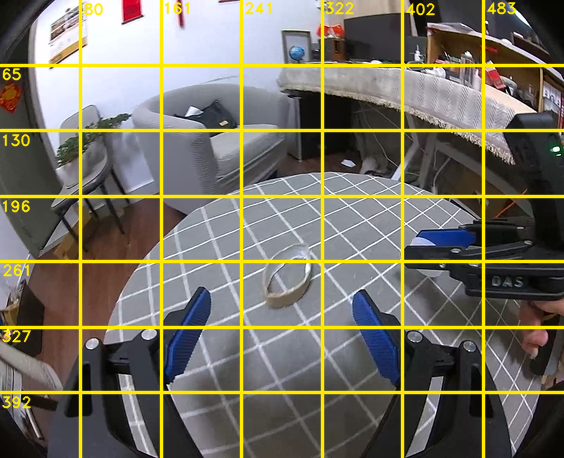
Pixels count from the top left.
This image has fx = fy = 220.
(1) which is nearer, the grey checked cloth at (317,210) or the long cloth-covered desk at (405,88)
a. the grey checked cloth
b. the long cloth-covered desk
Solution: a. the grey checked cloth
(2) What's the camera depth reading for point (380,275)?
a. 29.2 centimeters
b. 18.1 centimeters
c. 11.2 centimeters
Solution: b. 18.1 centimeters
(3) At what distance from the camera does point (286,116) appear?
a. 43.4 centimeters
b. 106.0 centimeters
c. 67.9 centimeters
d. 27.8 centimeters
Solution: b. 106.0 centimeters
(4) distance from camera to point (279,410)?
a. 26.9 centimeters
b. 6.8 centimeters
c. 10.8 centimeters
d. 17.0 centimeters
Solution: c. 10.8 centimeters
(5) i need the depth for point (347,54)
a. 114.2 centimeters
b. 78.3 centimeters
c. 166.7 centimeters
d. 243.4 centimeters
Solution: a. 114.2 centimeters
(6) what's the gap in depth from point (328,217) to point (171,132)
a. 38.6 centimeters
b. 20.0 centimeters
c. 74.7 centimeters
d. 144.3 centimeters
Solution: a. 38.6 centimeters
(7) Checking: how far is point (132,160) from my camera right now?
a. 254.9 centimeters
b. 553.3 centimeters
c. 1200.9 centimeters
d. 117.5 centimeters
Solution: d. 117.5 centimeters
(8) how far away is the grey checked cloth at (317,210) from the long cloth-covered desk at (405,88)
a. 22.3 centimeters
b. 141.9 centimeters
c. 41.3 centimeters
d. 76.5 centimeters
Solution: d. 76.5 centimeters
